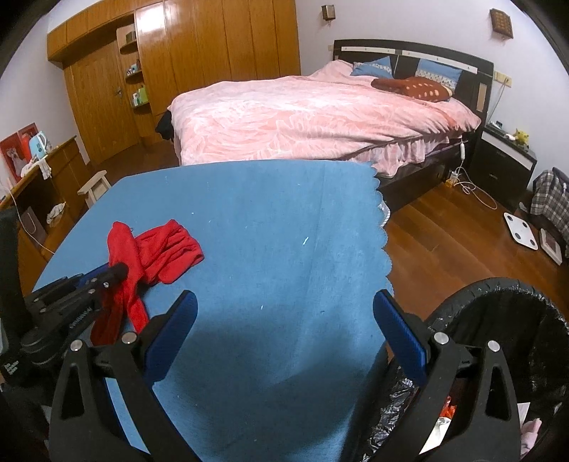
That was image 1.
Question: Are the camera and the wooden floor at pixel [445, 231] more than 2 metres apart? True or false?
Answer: False.

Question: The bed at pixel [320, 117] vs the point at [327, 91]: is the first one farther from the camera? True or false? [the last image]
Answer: False.

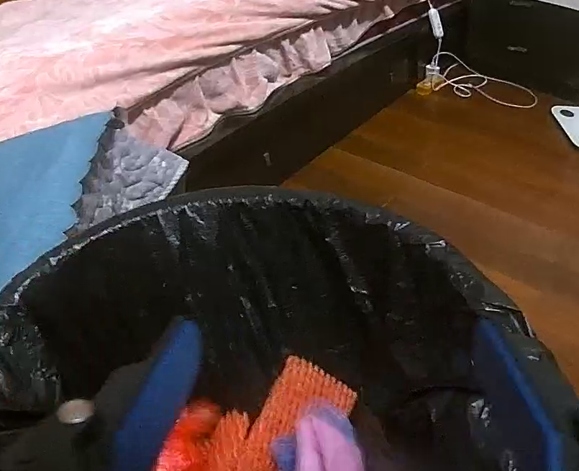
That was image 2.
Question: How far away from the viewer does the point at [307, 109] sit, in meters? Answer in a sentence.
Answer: It's roughly 1.119 metres from the lens.

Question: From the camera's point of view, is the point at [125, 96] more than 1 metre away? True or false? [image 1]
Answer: True.

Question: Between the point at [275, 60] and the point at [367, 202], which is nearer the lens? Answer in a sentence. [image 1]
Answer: The point at [367, 202] is closest.

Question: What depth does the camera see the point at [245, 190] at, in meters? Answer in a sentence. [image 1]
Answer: Its depth is about 0.317 metres.

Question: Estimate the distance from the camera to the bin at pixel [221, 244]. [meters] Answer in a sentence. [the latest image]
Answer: It's about 0.326 metres away.

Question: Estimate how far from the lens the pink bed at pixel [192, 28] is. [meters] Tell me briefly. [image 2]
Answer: 0.841 metres or so.

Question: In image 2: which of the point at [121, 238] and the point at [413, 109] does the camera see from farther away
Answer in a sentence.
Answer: That would be the point at [413, 109].

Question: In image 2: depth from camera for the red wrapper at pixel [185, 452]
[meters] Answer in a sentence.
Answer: I'd say 0.288 metres.

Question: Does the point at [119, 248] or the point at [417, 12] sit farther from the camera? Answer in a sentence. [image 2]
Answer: The point at [417, 12] is farther.

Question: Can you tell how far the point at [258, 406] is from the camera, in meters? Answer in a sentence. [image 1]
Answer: It's about 0.120 metres away.

